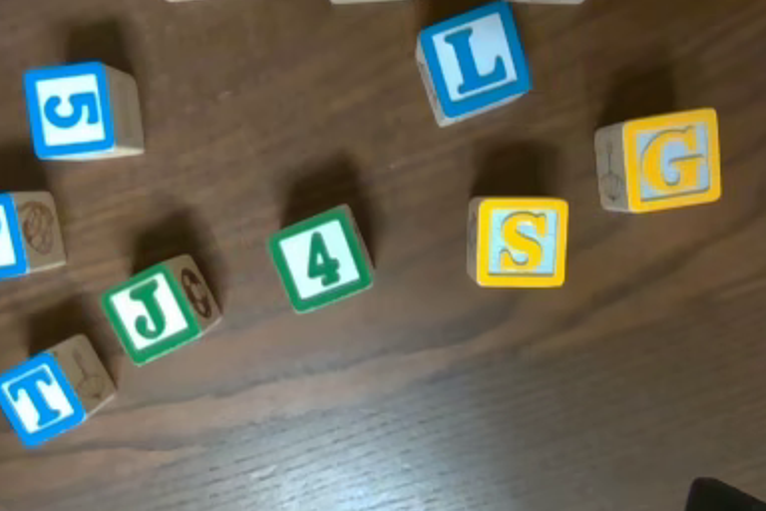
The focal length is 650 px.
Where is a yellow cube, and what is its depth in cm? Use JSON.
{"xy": [659, 150], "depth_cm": 21.1}
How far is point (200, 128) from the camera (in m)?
0.25
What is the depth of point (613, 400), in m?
0.26
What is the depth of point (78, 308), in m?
0.27
